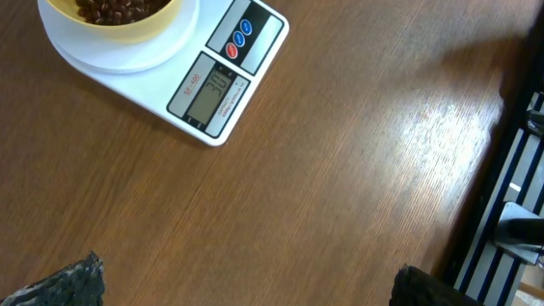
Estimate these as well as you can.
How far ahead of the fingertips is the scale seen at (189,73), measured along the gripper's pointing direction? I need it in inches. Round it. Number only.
9

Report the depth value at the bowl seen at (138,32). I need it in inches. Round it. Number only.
10

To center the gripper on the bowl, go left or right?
left

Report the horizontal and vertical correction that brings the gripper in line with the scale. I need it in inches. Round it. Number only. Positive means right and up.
(-2, 1)

